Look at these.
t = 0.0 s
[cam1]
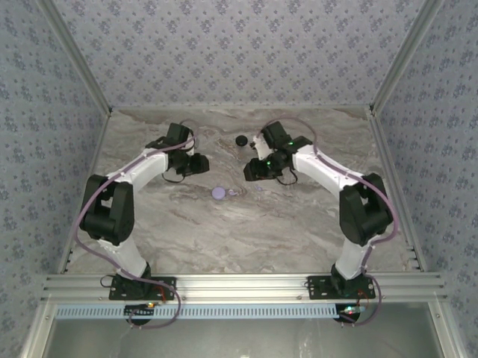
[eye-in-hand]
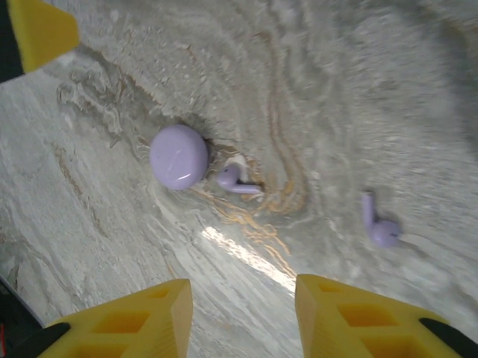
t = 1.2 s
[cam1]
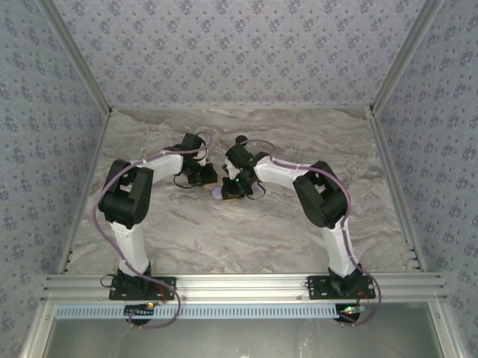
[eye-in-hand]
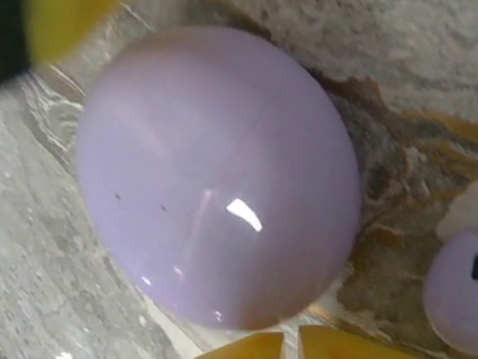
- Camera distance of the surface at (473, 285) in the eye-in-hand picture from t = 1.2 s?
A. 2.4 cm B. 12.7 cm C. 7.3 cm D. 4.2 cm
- C
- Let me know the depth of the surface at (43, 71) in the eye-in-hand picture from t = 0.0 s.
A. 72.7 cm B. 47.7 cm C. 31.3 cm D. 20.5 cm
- C
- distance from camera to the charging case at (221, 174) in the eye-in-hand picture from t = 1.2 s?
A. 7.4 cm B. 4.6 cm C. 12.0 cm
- A
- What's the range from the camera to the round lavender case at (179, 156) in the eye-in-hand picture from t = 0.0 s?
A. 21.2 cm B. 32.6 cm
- A
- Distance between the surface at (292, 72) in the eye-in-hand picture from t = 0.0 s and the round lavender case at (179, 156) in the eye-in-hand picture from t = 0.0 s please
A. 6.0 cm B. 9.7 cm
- B
